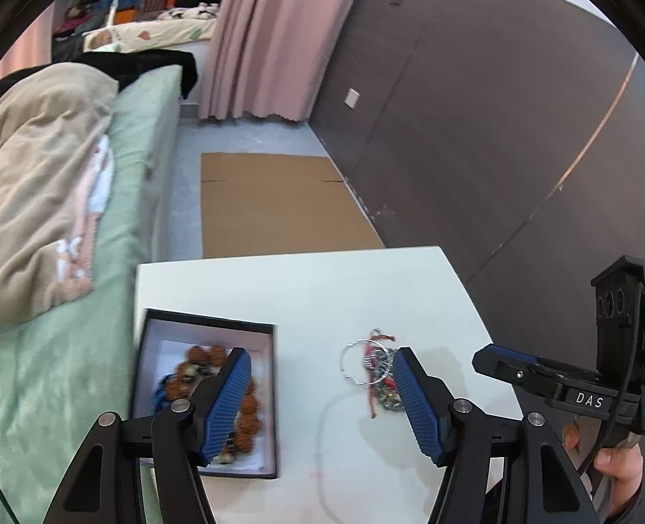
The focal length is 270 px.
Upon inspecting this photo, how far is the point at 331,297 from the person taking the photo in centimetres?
30.7

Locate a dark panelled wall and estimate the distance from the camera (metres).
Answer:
(494, 130), 0.592 metres

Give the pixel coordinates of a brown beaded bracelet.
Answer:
(247, 410)

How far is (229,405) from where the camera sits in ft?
0.273

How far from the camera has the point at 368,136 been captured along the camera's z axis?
1131 millimetres

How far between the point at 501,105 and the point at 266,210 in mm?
903

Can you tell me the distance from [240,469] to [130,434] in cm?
15.0

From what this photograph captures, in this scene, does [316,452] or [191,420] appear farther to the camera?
[316,452]

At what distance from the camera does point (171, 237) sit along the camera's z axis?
81.6cm

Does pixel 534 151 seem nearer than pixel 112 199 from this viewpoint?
No

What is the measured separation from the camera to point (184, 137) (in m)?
1.214

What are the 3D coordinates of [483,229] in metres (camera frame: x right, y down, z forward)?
(0.465, -0.100, 0.680)

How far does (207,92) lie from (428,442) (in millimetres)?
1614

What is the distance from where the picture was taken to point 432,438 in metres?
0.064

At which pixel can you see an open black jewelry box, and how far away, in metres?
(269, 397), 0.172 metres

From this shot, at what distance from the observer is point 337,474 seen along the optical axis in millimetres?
186

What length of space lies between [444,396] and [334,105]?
1.583 metres

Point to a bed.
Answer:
[67, 284]

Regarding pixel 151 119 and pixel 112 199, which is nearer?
pixel 112 199

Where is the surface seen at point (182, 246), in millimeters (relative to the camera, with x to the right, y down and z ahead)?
(-463, -58, 810)

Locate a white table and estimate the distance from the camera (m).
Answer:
(362, 291), 0.328 m

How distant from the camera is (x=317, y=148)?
148.2 cm
